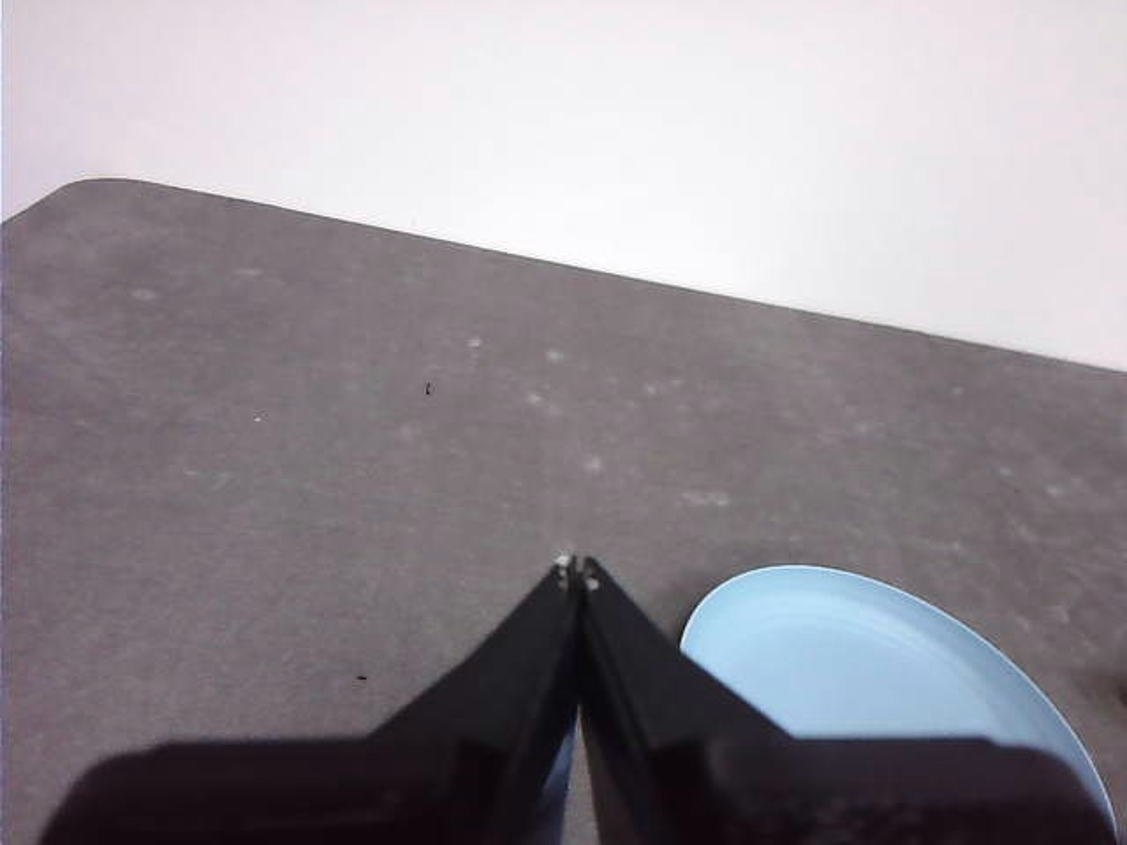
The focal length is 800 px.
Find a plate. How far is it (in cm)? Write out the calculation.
Position in the image: (835, 652)
Edge pixels: (690, 618), (1064, 720)
Apparent span = sqrt((1064 - 690)^2 + (720 - 618)^2) = 388 px
Real span ≈ 19.4 cm
Depth = focal length * real span / apparent span = 800 * 19.4 / 388 = 40.0 cm
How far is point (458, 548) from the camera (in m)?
0.433
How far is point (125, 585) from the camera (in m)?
0.364
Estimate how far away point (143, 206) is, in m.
0.692
